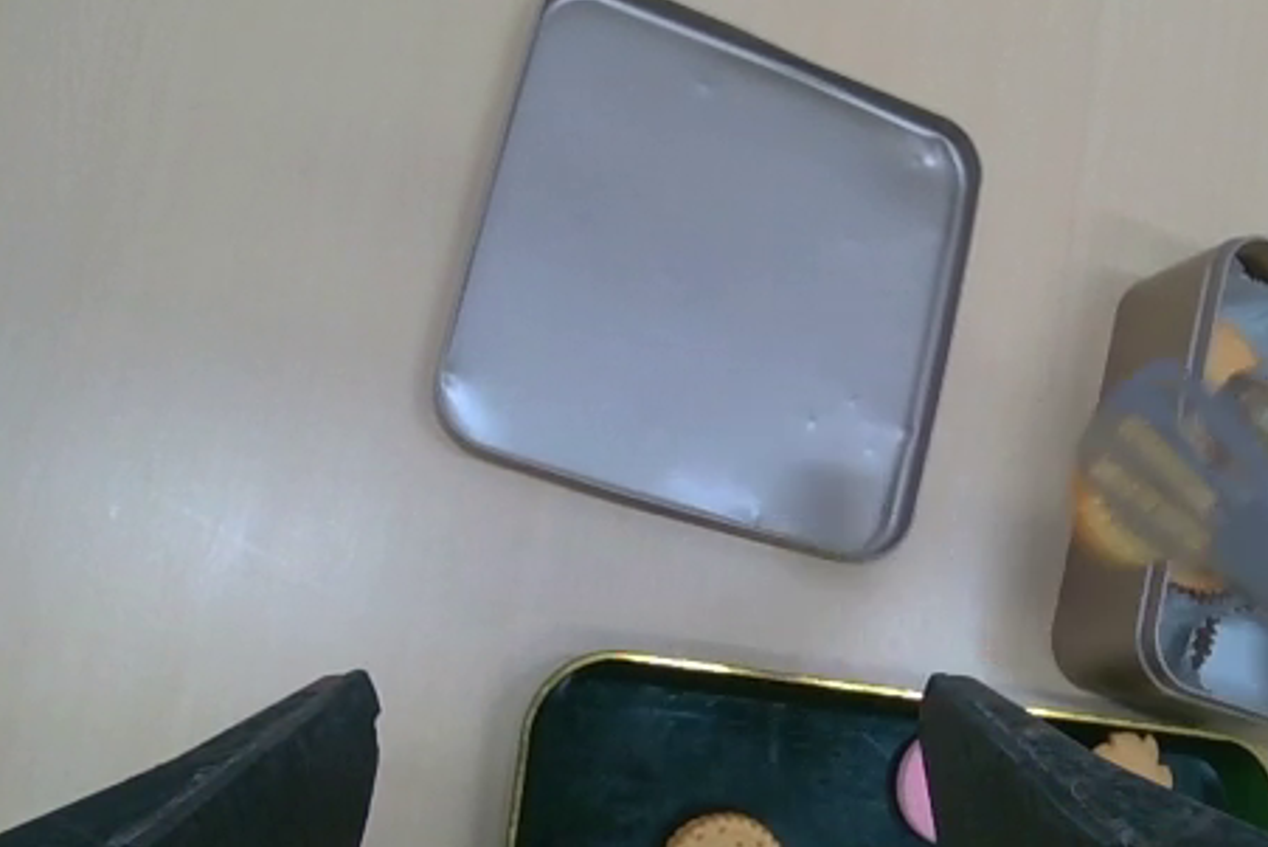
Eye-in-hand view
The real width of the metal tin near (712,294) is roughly 7.3 inches.
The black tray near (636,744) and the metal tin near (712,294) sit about 6.6 inches from each other.
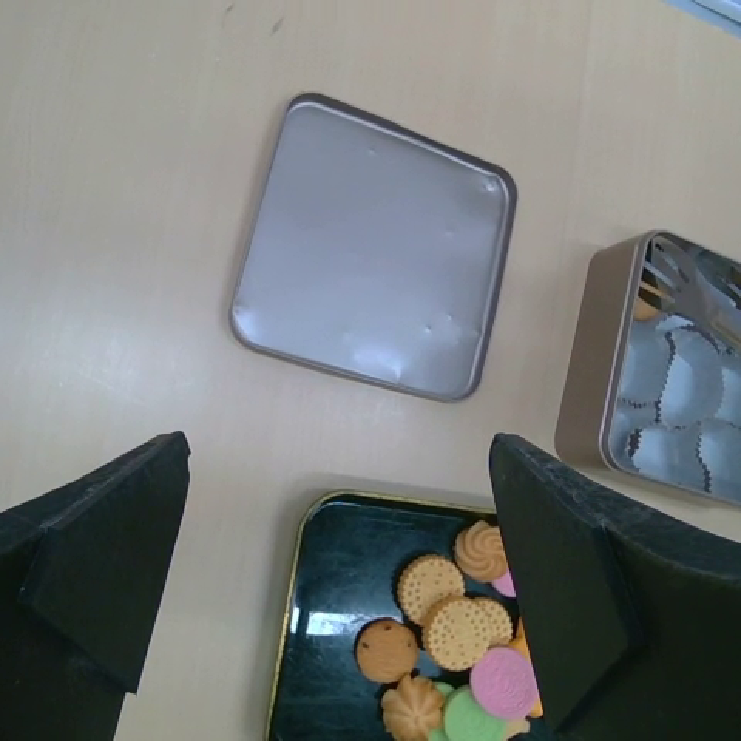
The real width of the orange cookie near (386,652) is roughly 1.7 inches.
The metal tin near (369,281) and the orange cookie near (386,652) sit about 10.0 inches from each other.
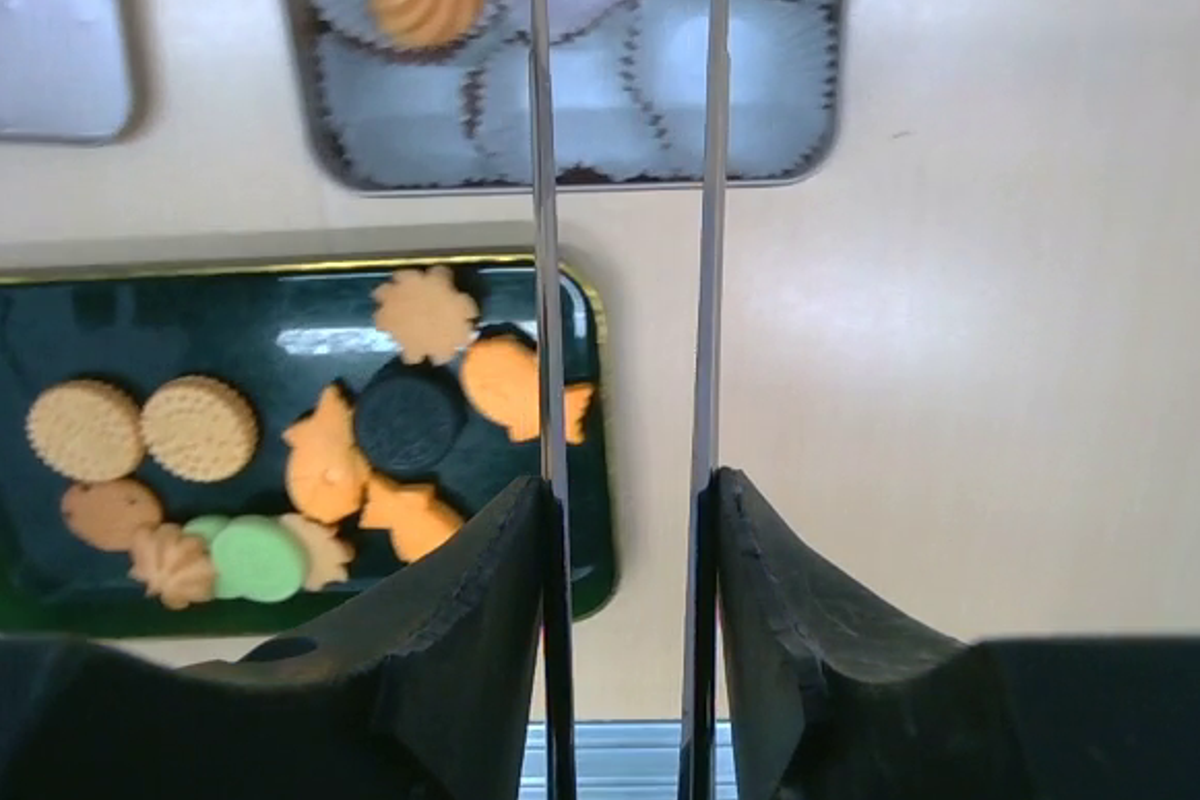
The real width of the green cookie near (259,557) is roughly 1.8 inches.
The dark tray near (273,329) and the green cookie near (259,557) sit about 4.2 inches from each other.
